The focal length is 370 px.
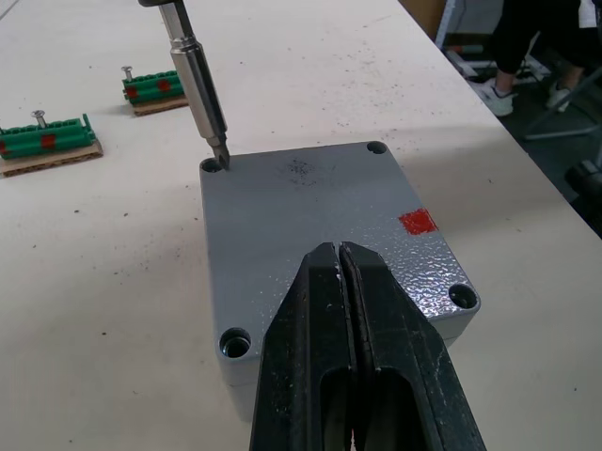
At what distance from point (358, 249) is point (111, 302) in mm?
110

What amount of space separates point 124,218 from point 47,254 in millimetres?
36

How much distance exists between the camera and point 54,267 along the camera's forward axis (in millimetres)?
160

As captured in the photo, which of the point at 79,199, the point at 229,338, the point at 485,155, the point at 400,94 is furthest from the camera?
the point at 400,94

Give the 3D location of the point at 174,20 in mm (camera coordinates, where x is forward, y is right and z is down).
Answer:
(98, -34, -55)

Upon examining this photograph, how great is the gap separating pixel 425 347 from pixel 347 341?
0.013 meters

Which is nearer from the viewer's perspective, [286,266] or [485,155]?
[286,266]

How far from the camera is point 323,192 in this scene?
129 mm

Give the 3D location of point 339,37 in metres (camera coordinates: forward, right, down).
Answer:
(0.338, 0.034, -0.171)

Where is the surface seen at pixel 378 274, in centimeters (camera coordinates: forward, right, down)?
(8.0, 1.6, 1.1)

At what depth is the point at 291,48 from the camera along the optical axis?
31.6 cm

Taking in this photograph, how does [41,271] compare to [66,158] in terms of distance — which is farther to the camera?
[66,158]

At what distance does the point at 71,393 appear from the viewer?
0.127 meters

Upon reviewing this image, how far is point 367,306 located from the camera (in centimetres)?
6.9

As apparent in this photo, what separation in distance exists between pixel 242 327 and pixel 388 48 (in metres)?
0.312

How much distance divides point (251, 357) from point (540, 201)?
19.3 centimetres

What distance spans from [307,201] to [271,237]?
0.76 inches

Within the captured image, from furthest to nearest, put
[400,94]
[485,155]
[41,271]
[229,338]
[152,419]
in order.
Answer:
[400,94] > [485,155] > [41,271] > [152,419] > [229,338]

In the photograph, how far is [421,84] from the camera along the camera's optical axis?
0.956 feet

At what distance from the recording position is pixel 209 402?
12.7 cm

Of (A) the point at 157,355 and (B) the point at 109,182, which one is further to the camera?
(B) the point at 109,182

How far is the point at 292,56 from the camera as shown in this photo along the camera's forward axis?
1.004 ft

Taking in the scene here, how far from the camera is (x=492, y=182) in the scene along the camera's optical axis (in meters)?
0.216
